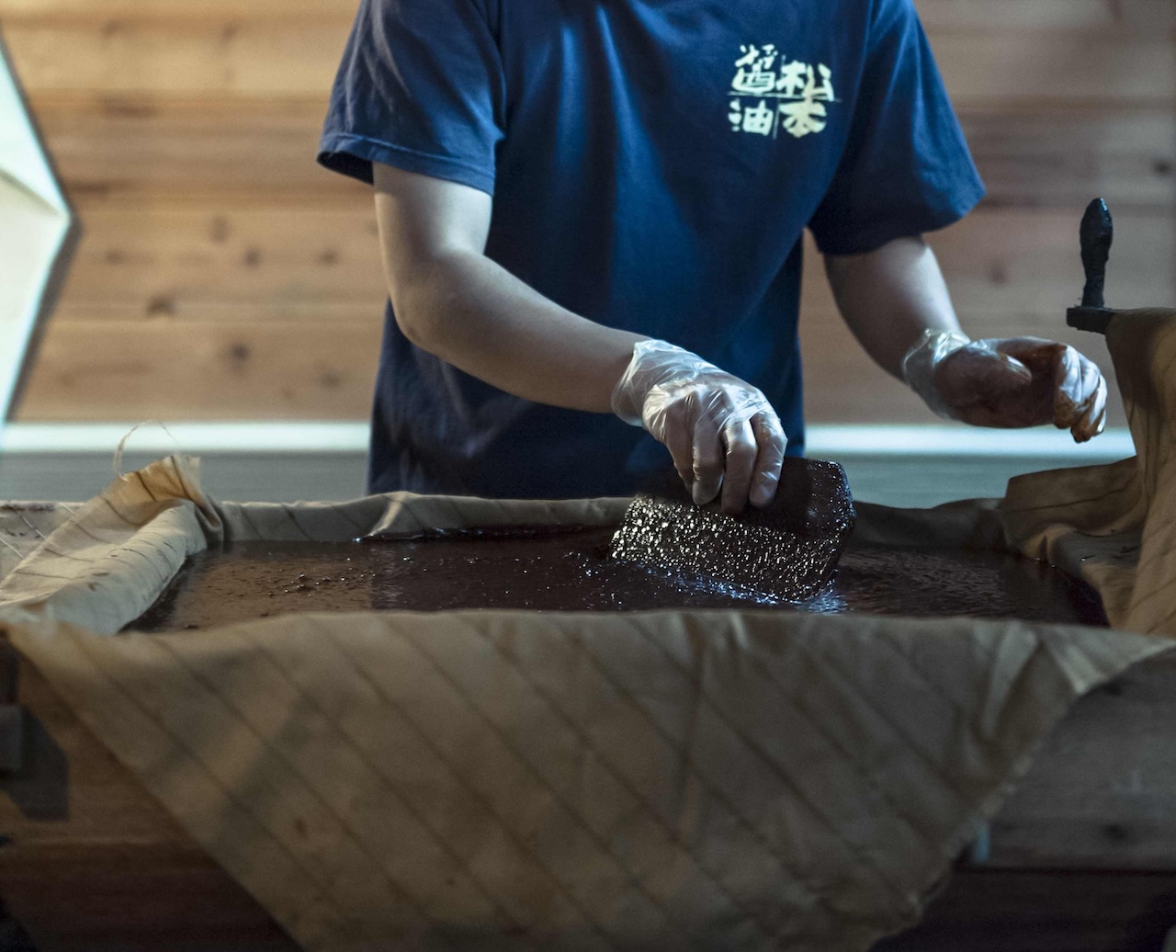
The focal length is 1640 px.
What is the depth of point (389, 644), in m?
0.943
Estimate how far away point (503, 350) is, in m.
1.416
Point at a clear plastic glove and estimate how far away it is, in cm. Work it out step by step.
Position in the image: (1008, 382)
Edges: (902, 364), (1104, 399)
Size in pixels = sqrt((1104 - 902)**2 + (399 - 364)**2) = 205 px
Physical size ~ 18.5 cm
Depth = focal length * physical size / size in pixels = 1640 * 18.5 / 205 = 148.0 cm
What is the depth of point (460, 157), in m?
1.455
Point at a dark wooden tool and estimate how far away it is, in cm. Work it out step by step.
Position in the image: (747, 538)
Edges: (613, 540), (853, 527)
Size in pixels = sqrt((853 - 613)**2 + (540 - 527)**2) = 240 px
Physical size ~ 18.5 cm
Depth = focal length * physical size / size in pixels = 1640 * 18.5 / 240 = 126.4 cm
